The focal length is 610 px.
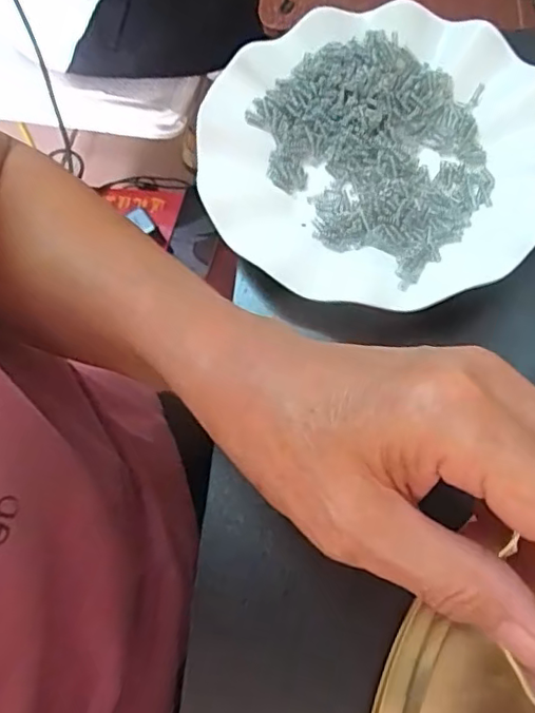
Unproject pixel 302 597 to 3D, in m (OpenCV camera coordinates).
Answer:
(0.028, 0.156, 0.413)

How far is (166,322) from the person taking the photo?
227mm

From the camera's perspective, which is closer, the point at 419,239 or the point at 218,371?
the point at 218,371

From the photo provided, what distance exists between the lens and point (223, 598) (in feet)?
1.384

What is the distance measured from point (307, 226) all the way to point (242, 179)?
0.138 feet

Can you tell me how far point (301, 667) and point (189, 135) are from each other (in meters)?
0.897

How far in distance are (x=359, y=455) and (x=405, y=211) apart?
17.3 cm

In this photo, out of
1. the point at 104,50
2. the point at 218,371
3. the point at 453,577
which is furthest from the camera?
the point at 104,50

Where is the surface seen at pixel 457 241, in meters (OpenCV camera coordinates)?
(0.095, -0.057, 0.284)

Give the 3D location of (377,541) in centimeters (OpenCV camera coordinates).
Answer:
(3.1, 4.9, 16.3)

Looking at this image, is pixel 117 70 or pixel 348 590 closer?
pixel 348 590

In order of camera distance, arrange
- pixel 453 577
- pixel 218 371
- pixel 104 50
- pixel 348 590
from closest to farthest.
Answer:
pixel 453 577 → pixel 218 371 → pixel 348 590 → pixel 104 50

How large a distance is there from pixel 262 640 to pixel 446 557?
283 millimetres

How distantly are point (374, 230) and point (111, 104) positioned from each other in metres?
0.727

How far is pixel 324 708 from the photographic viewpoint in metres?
0.385

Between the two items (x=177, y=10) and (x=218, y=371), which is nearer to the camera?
(x=218, y=371)

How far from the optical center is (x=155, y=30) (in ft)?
2.853

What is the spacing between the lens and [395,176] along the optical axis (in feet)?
0.996

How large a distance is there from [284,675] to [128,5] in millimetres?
833

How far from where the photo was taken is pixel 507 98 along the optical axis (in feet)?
1.008

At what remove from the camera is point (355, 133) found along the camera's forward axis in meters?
0.312

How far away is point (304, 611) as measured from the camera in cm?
41.0

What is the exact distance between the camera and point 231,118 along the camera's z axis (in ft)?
1.067
